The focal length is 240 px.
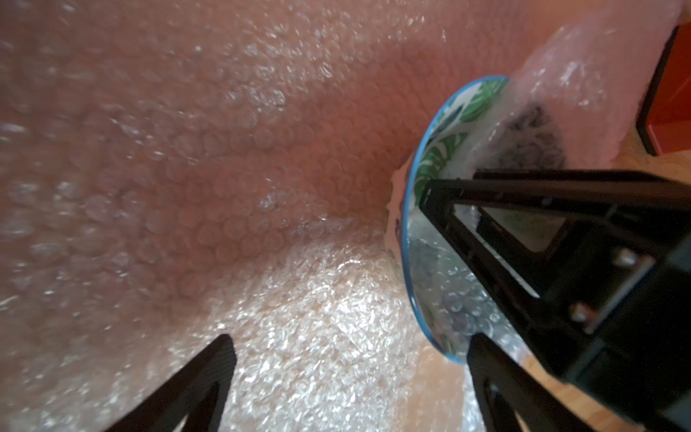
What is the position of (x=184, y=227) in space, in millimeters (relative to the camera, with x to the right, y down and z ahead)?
(-72, 7, 107)

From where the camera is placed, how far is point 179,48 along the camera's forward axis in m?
0.10

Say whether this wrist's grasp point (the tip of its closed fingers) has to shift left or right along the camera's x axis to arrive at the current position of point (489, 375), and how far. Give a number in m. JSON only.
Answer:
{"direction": "right", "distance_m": 0.047}

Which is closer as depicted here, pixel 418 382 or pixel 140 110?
pixel 140 110

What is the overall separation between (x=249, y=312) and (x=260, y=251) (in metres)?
0.03

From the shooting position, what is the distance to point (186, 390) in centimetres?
6.9

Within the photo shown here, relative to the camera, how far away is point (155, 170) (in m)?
0.10

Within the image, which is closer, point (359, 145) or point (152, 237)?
point (152, 237)

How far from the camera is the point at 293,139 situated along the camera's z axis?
0.12 metres

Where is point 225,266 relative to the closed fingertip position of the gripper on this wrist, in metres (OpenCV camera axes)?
(-0.058, -0.025, 0.020)

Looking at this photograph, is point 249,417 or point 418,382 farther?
point 418,382

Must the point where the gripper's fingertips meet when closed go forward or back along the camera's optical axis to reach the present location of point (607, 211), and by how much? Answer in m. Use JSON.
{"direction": "back", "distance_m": 0.018}

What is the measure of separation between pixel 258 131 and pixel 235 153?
0.048ft

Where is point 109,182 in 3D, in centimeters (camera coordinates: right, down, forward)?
(-9.4, -1.0, 9.5)

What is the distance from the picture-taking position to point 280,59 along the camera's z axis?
118 mm

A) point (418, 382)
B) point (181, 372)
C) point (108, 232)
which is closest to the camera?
point (181, 372)

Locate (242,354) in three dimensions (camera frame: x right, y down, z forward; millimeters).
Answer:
(-52, 67, 121)

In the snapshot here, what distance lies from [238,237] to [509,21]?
0.24 meters

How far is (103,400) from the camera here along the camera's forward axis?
99 mm

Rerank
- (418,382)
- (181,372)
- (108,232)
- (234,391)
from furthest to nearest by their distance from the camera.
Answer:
(418,382) → (234,391) → (108,232) → (181,372)

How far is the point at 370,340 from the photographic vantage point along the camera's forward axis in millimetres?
150

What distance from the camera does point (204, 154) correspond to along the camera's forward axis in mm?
108

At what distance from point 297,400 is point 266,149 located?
0.417 feet

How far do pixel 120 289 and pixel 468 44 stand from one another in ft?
0.78

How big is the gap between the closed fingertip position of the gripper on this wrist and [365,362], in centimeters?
6.7

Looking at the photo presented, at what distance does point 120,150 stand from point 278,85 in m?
0.07

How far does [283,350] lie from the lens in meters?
0.13
